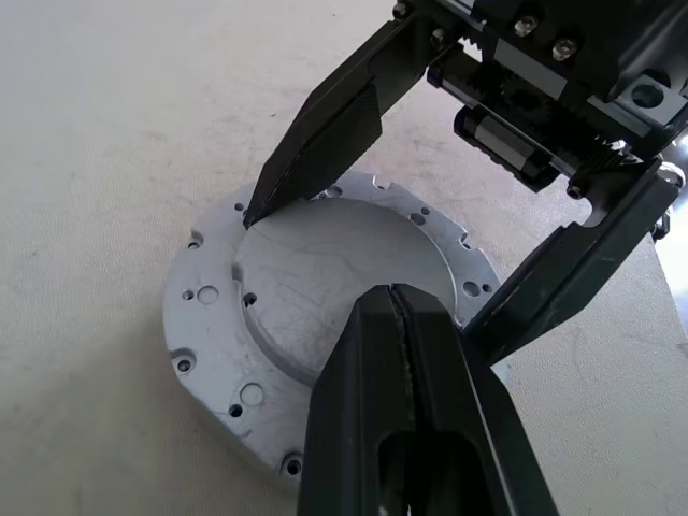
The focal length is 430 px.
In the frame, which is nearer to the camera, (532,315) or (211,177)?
(532,315)

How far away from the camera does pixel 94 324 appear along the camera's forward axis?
0.14 metres

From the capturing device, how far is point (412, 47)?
0.395 feet

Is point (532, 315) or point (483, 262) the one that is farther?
point (483, 262)

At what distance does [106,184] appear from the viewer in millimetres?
175

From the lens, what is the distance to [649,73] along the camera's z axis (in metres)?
0.09

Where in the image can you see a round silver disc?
(313, 290)

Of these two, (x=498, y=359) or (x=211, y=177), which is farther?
(x=211, y=177)

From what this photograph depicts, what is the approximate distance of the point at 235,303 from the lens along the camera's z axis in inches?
4.28

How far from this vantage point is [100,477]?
4.60 inches

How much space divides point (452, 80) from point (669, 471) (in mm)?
153

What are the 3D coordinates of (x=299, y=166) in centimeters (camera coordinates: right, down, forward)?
(-1.3, -2.6, 11.9)

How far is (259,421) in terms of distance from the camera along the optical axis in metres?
0.09

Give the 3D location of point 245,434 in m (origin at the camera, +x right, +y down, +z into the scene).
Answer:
(-0.021, 0.038, 0.091)

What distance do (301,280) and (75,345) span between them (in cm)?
8.2

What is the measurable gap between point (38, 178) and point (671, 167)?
0.21 m

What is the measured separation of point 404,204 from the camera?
0.14m

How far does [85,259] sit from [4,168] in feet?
0.19
